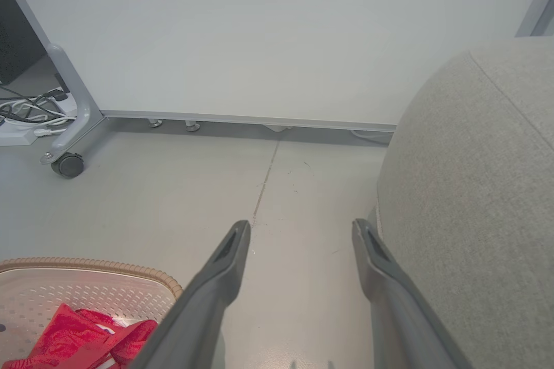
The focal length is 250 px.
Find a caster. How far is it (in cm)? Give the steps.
Position in the image: (67, 165)
Endpoints: (61, 156), (77, 176)
Span in the image = √((77 − 61)² + (176 − 156)²) = 26 px
True span ≈ 5.4 cm
Distance from the camera = focal length × true span ÷ span in the image = 250 × 5.4 ÷ 26 = 51.9 cm
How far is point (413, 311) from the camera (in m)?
0.064
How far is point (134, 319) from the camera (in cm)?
32.4
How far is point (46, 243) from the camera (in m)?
0.454
